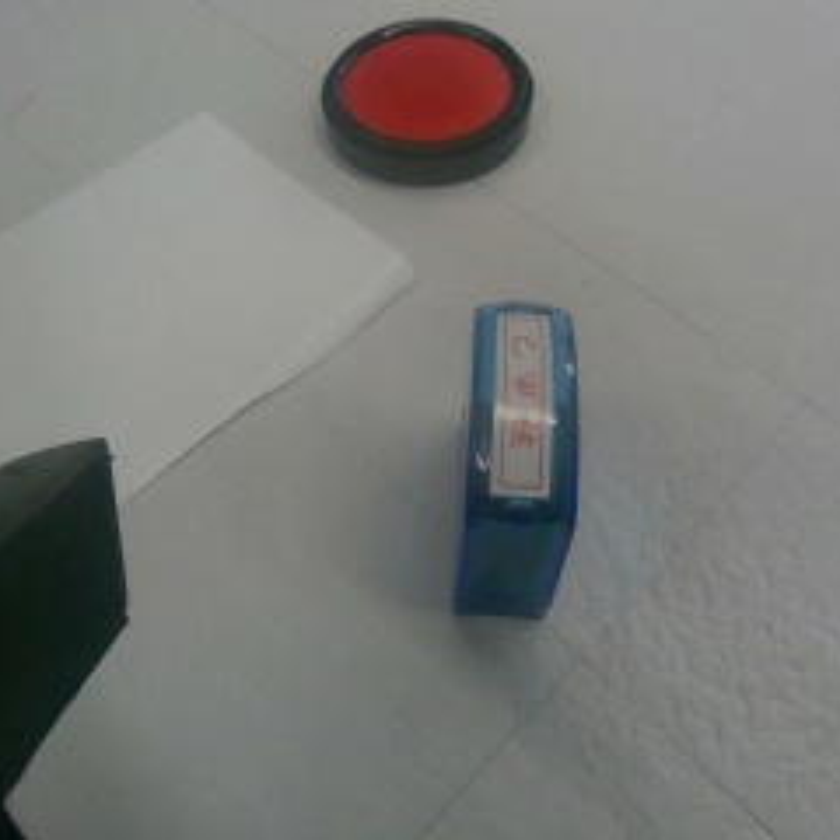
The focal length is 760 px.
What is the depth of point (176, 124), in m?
0.263
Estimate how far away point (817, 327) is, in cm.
21.0
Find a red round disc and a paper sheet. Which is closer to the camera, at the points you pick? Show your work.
Red round disc: pixel (428, 89), depth ~ 24.8 cm
Paper sheet: pixel (152, 306), depth ~ 22.3 cm
Comparison: 22.3 < 24.8
Closer: paper sheet
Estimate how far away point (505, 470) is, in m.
0.129
